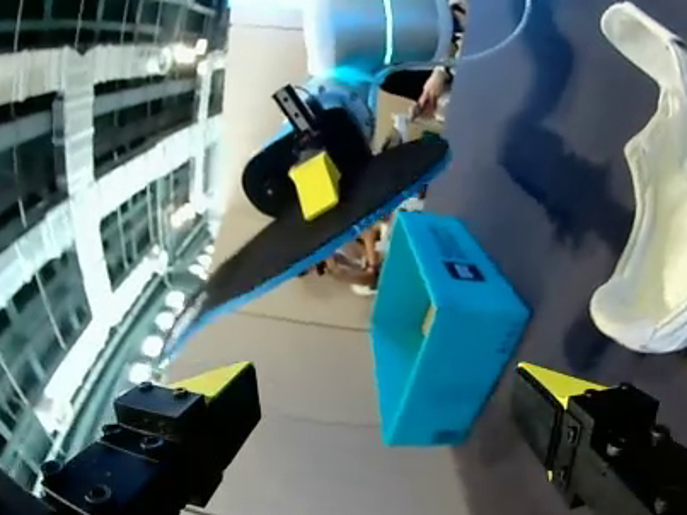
distance from camera to pixel <164, 2> (metres) ... 4.21
pixel <191, 406> depth (from camera) (metres) ... 0.07
pixel <162, 14> depth beyond pixel <254, 38> (metres) ... 2.36
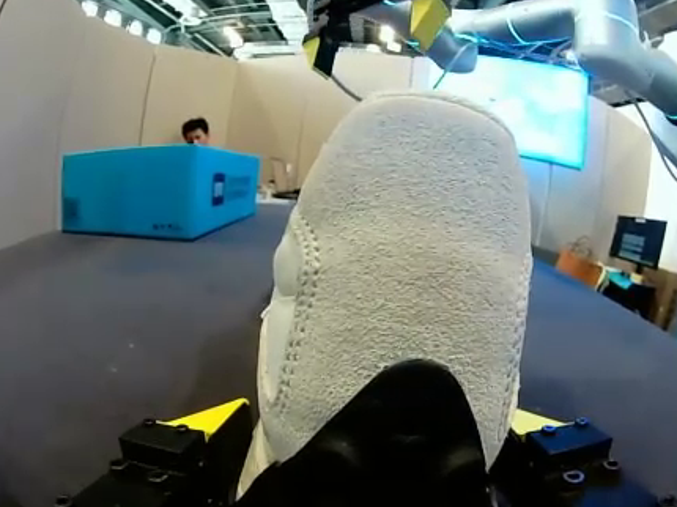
distance from camera to pixel <243, 133> (metres) ... 2.56
pixel <586, 356> depth (from camera) (metres) ... 0.21
pixel <622, 155> depth beyond pixel <122, 407> (metres) ... 1.77
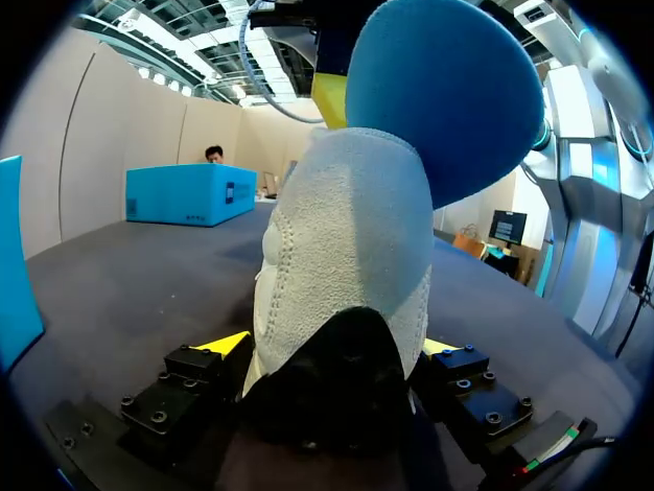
distance from camera to pixel <204, 119> (metres) ... 1.98
pixel <168, 97> depth (from camera) (metres) ... 1.45
pixel <475, 200> depth beyond pixel <508, 280> (metres) ... 1.70
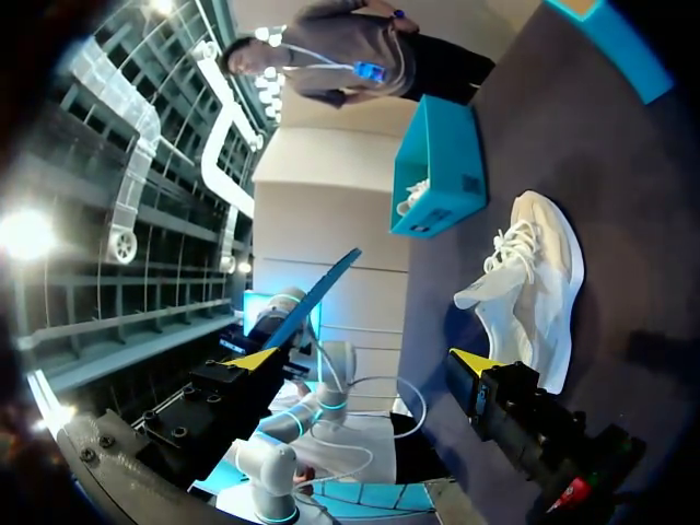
distance from camera to pixel <220, 95> (metres) ... 3.47
pixel <475, 266> depth (from camera) (metres) ... 0.48
pixel <237, 186> depth beyond pixel <220, 121> (metres) ... 1.59
